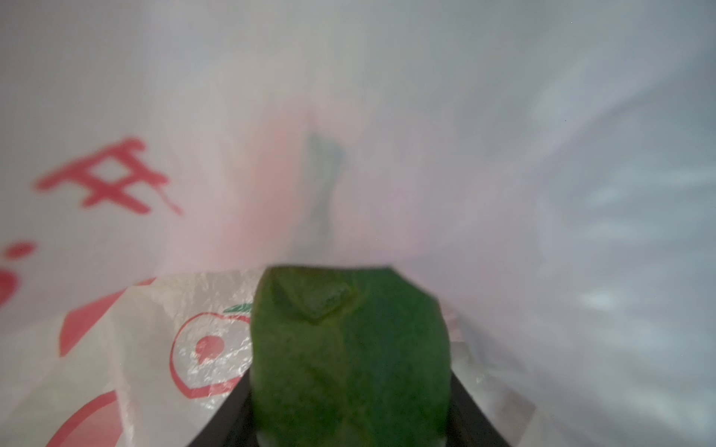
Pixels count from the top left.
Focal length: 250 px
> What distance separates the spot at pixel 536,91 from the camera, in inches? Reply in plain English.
Roughly 5.1 in.
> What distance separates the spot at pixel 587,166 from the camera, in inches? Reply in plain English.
Roughly 4.7 in.
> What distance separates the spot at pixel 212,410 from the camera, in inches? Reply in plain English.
Roughly 6.6 in.
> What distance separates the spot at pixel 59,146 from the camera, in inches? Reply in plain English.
Roughly 7.4 in.
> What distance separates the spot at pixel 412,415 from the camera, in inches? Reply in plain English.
Roughly 2.4 in.
